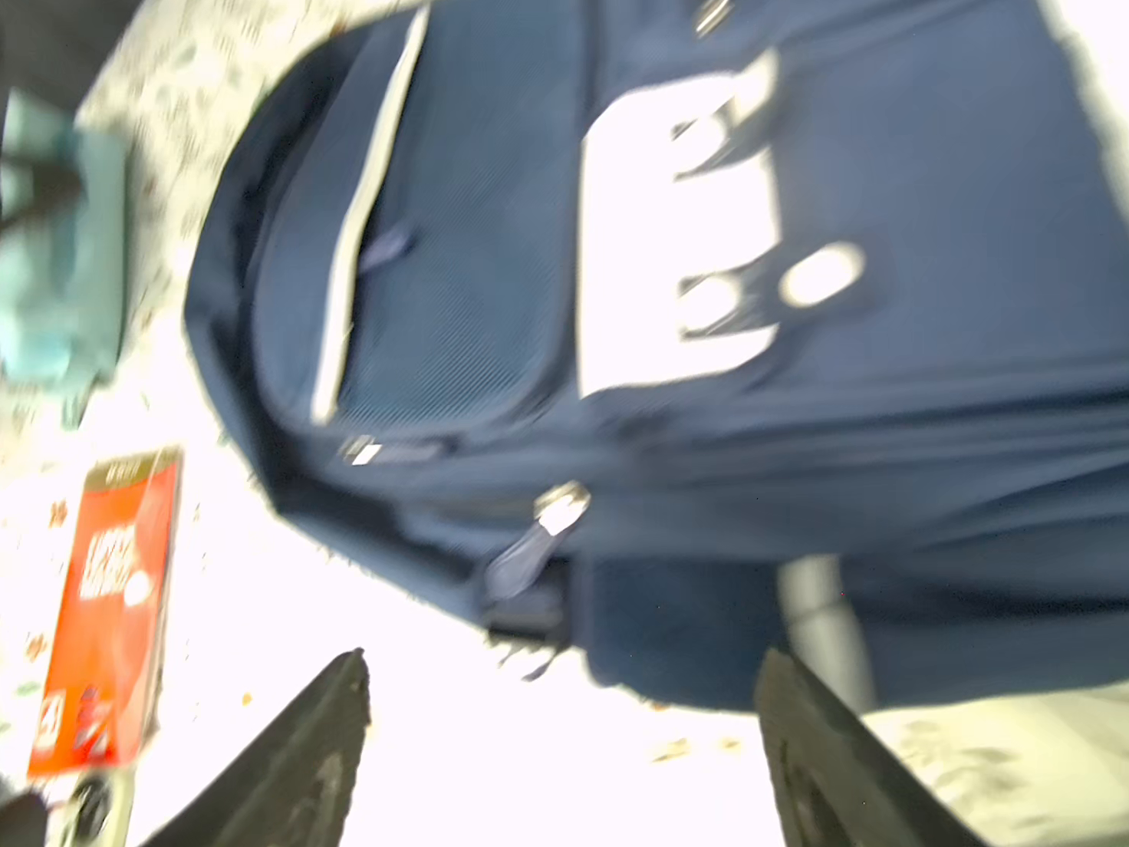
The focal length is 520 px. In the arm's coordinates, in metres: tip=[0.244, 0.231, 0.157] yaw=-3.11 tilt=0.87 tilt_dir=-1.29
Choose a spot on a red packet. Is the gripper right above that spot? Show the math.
Red packet: at (110, 621)
Going straight down, the gripper lands at: (633, 647)
Gap right in the image ≈ -0.312 m
Gap up in the image ≈ 0.004 m
Image right, in the arm's axes = (cos(yaw), sin(yaw)) = (cos(-3.11), sin(-3.11)) = (-1.000, -0.032)
Image up, in the arm's axes = (-sin(yaw), cos(yaw)) = (0.032, -1.000)
Move = gap right × image right + gap up × image up = -0.312 × (-1.000, -0.032) + 0.004 × (0.032, -1.000) = (0.312, 0.006) m
New position = tip + move = (0.244, 0.231) + (0.312, 0.006) = (0.556, 0.237) m
Length of the move = √(0.312² + 0.006²) = 0.312 m
Lined up (within 0.02 m)? 0.312 ≥ 0.02, so no
